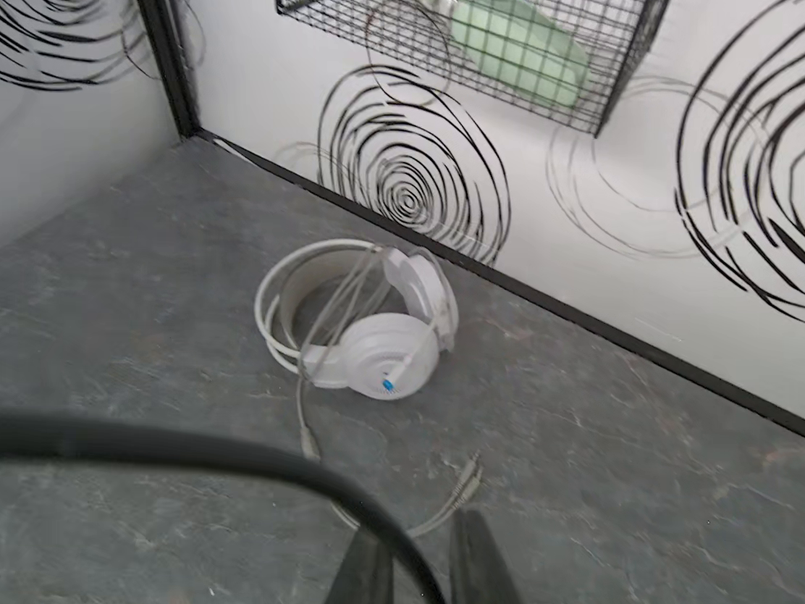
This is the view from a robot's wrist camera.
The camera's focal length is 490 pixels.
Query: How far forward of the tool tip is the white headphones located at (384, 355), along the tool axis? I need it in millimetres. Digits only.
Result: 298
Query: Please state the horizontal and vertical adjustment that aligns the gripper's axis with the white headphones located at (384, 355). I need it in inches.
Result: 1.1 to the left and 7.4 down
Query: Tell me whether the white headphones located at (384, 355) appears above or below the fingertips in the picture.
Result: above
